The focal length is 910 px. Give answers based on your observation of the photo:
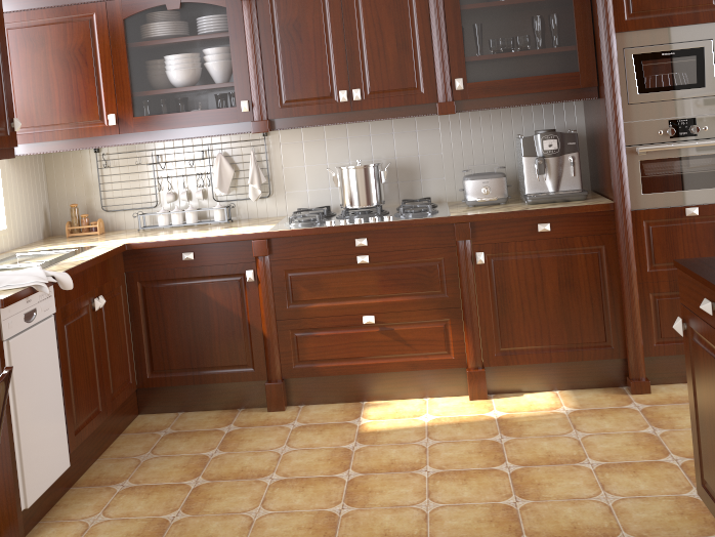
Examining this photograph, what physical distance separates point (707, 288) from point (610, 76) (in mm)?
1675

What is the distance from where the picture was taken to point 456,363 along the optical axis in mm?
4121

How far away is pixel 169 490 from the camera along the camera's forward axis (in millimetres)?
3395

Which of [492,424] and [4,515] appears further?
[492,424]

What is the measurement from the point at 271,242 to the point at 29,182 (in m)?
1.38

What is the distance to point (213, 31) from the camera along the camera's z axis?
4062mm

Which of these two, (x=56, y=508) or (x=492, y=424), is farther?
(x=492, y=424)

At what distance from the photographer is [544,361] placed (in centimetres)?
409

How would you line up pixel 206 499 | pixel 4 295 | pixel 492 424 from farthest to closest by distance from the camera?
pixel 492 424
pixel 206 499
pixel 4 295

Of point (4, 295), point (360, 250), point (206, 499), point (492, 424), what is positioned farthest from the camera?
point (360, 250)

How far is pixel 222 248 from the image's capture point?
4.11 metres

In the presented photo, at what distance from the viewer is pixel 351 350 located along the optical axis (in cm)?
415

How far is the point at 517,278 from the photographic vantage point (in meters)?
4.03

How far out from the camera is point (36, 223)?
4.57 metres

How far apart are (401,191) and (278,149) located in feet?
2.17

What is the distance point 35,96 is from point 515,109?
234 centimetres

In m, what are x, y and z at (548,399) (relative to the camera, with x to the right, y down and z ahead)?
(0.81, 0.55, 4.03)

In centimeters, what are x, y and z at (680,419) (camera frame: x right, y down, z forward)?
(124, 57, 367)

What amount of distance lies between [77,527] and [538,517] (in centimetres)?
152

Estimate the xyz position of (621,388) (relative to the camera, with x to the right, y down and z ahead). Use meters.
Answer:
(1.13, 0.51, 4.09)

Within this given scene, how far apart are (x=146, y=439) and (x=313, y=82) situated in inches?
67.9

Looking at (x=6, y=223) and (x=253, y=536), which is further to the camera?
(x=6, y=223)

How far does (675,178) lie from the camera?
3.92 meters
